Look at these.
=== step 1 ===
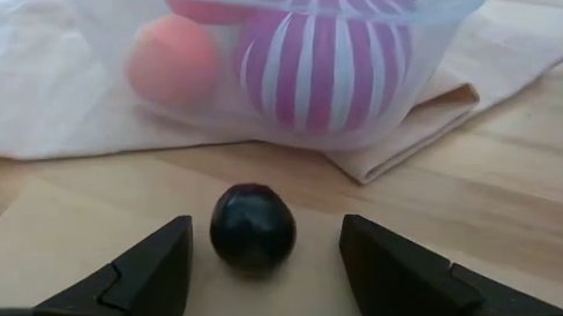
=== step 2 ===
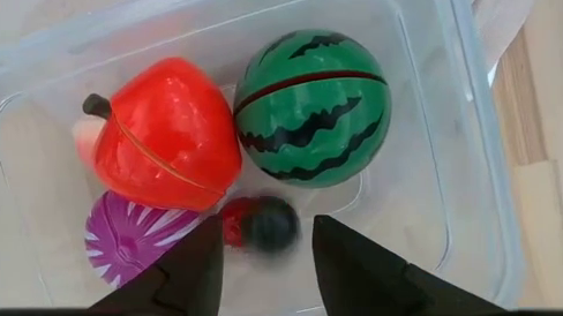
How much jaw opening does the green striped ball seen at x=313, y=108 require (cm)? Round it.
5 centimeters
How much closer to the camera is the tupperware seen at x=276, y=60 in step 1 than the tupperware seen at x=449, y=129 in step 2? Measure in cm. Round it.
8 centimeters
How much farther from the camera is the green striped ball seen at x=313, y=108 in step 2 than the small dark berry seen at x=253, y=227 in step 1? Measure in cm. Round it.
3 centimeters
